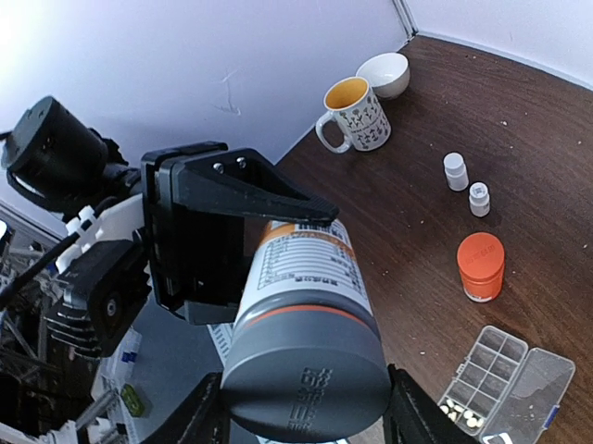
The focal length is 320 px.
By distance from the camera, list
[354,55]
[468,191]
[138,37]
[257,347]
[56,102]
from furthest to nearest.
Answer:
[354,55]
[138,37]
[468,191]
[56,102]
[257,347]

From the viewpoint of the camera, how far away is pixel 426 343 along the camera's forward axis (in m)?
0.367

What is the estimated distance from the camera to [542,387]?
0.844 feet

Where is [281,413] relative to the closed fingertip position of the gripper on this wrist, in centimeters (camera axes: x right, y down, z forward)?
(-0.8, 0.5, -0.9)

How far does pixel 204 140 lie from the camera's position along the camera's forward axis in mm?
664

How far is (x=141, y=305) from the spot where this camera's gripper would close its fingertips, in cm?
8.9

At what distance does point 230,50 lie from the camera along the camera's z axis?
581mm

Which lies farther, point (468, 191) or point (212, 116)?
point (212, 116)

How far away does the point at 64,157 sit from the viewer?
0.154 m

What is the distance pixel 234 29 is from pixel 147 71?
198 millimetres

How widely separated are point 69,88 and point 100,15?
0.501ft

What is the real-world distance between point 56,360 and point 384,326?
404.1 cm

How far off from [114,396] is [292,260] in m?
0.837

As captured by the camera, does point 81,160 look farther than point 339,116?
No

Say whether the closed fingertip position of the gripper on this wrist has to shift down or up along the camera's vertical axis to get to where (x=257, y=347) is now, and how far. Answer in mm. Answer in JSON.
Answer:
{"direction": "up", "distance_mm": 21}

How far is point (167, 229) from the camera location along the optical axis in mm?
157

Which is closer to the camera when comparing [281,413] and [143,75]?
[281,413]

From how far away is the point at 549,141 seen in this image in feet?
1.264

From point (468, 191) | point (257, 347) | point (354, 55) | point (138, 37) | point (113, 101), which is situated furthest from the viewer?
point (354, 55)

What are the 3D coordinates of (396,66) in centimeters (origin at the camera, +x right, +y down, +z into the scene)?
(19.7, -31.9, 58.0)

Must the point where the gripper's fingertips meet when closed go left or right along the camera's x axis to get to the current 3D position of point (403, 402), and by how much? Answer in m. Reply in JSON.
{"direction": "right", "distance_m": 0.027}

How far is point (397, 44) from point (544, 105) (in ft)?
1.551

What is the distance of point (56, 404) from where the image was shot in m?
1.882

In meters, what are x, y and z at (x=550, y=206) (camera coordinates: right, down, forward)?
(0.354, -0.018, 0.348)

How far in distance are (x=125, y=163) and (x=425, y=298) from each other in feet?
1.281

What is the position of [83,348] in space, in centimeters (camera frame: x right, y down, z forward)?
(-8.4, 5.0, 9.4)

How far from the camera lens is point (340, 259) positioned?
11.9 cm
